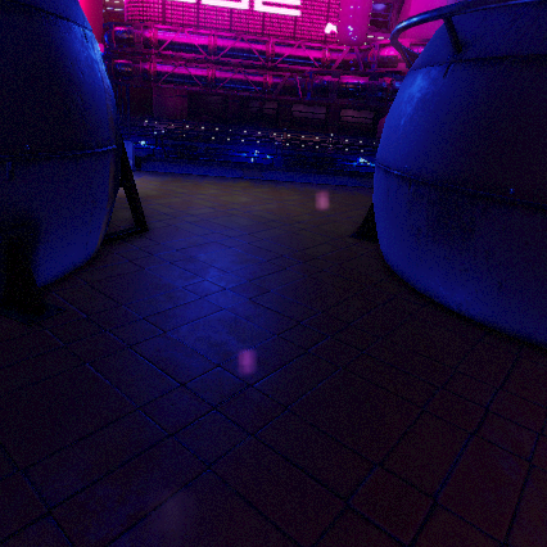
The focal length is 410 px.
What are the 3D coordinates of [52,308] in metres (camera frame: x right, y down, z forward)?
(-2.59, 0.41, 4.94)

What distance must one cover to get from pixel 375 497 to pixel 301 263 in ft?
15.1

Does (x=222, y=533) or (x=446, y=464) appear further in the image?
(x=446, y=464)

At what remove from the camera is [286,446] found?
3196mm

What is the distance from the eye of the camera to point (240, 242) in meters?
7.95

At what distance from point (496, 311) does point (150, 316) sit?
4.27 m

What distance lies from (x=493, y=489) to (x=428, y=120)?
4.44m

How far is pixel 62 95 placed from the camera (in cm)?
481

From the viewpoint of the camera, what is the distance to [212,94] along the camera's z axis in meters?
40.1

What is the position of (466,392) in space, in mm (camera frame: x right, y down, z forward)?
(1913, 1171, 3984)

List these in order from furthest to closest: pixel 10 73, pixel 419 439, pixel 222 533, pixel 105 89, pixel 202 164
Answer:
1. pixel 202 164
2. pixel 105 89
3. pixel 10 73
4. pixel 419 439
5. pixel 222 533

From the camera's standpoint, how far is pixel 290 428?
338 centimetres

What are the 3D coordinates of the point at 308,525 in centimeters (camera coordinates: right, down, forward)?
(23, 159, 259)

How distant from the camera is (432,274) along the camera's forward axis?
578cm

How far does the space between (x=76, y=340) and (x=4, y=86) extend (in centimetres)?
263

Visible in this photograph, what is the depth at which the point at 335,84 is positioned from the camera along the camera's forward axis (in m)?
30.4

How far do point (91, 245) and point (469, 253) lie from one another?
207 inches

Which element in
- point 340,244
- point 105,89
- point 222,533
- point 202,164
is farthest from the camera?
point 202,164

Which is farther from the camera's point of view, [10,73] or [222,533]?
[10,73]

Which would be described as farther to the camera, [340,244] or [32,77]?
[340,244]

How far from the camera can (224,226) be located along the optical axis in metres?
8.88

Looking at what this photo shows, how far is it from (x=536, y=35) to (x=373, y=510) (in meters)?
5.02

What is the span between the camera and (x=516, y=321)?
4.94 m
